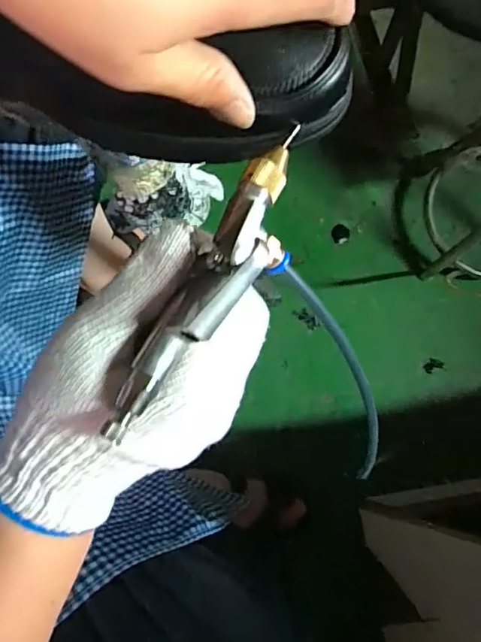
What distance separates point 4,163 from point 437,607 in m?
0.73

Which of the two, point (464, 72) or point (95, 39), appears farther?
point (464, 72)

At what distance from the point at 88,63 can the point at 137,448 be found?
138 mm

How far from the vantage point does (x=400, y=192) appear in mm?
969

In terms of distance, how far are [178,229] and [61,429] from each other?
0.290ft

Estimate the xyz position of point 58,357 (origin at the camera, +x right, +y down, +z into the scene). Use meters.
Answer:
(-0.069, 0.014, 0.193)

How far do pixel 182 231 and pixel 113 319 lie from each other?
4.2cm

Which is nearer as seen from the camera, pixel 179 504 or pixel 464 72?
pixel 179 504

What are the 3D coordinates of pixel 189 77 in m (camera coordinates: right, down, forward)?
(-0.018, -0.085, 0.178)

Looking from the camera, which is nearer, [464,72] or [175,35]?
[175,35]

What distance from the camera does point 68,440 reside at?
19.6cm

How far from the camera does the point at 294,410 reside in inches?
33.84

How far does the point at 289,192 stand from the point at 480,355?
17.62 inches

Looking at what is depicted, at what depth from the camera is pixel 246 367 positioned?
0.737ft

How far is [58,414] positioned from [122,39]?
13.1 cm

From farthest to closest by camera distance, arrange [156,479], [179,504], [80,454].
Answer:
1. [156,479]
2. [179,504]
3. [80,454]

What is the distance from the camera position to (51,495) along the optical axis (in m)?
0.20

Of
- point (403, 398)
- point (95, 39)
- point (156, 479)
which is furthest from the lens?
point (403, 398)

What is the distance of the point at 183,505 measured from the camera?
52.5 cm

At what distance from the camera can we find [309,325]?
0.91 m

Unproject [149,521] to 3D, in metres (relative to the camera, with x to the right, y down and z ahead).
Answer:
(-0.087, 0.193, 0.492)

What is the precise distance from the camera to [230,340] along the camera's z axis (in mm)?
210

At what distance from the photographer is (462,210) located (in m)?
0.97
